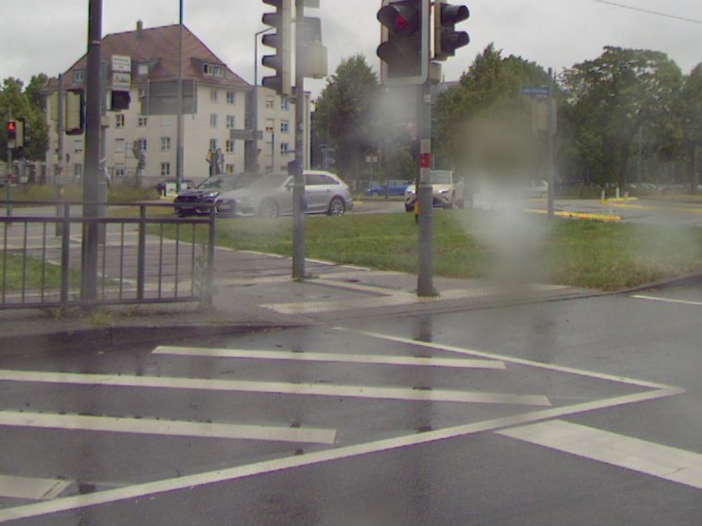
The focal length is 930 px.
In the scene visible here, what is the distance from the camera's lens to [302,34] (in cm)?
1219

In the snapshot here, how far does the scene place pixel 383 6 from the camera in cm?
978

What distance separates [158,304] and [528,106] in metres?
19.8

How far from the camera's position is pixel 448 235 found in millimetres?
18146

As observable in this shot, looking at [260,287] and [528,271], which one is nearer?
[260,287]

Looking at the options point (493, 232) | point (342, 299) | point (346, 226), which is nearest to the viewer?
point (342, 299)

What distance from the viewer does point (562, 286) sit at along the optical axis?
1058 cm

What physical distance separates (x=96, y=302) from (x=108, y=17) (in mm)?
11202

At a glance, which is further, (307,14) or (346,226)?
(346,226)

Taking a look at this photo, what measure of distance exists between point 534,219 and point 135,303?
16441mm

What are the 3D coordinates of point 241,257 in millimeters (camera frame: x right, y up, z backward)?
(-1664, 77, -13910)

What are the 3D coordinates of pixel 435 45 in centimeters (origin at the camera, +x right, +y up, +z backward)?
(89, 222, -979)

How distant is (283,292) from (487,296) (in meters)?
2.10

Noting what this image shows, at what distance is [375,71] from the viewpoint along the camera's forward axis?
1000 centimetres

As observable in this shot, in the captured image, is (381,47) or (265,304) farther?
(381,47)

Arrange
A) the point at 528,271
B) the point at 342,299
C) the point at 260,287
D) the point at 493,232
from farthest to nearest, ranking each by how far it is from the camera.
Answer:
the point at 493,232
the point at 528,271
the point at 260,287
the point at 342,299

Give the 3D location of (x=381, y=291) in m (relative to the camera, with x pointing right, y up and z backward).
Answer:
(0.31, -0.28, -10.07)

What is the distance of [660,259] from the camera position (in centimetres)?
1187

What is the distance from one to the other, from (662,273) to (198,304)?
230 inches

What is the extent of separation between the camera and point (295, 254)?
1464 centimetres

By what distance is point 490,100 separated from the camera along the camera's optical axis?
7476 cm

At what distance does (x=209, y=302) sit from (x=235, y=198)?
17170mm

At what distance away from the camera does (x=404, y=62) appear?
1000 centimetres
